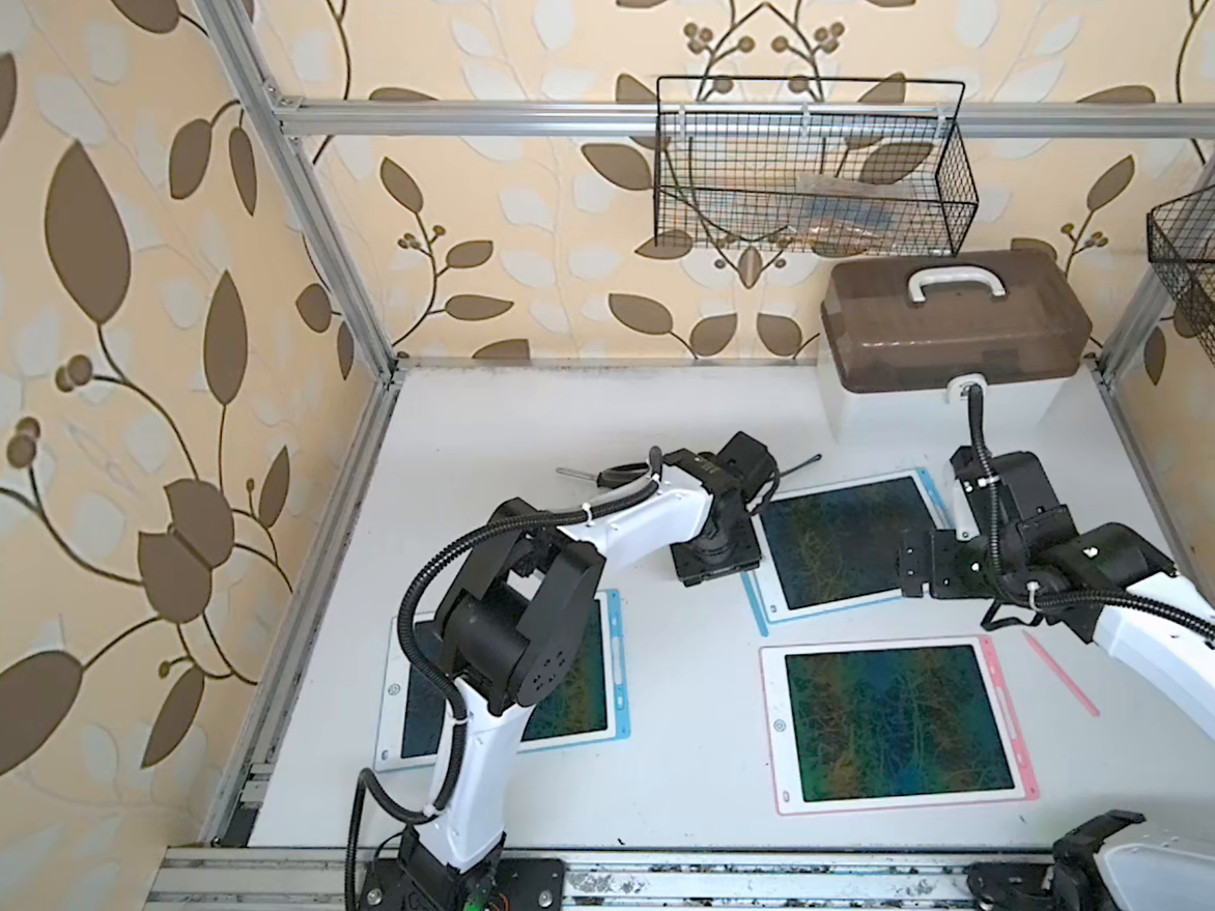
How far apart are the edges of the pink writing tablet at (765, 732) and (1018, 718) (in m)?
0.291
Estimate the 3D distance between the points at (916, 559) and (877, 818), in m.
0.295
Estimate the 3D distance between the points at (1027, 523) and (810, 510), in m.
0.463
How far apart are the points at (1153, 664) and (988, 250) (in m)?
0.723
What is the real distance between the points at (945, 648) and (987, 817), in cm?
18.8
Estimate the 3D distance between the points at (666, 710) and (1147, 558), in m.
0.542
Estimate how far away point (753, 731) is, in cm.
86.9
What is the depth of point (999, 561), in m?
0.617
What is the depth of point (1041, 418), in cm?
111.0
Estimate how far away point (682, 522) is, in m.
0.679
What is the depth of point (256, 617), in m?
0.949
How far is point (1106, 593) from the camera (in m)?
0.534
